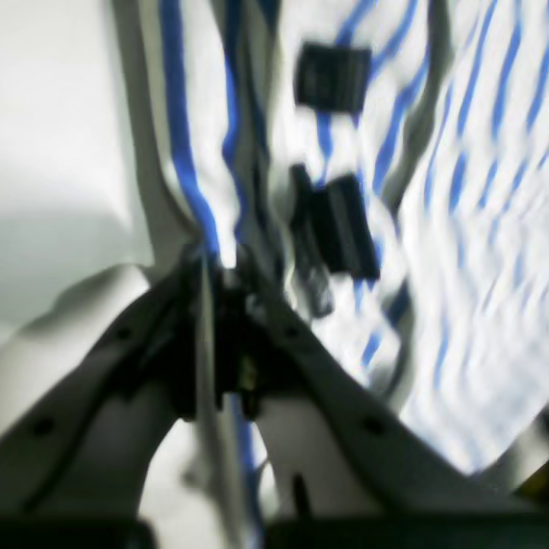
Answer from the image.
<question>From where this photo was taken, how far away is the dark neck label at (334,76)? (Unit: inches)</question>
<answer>5.6 in</answer>
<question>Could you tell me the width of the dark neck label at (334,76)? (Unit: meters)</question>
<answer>0.026 m</answer>
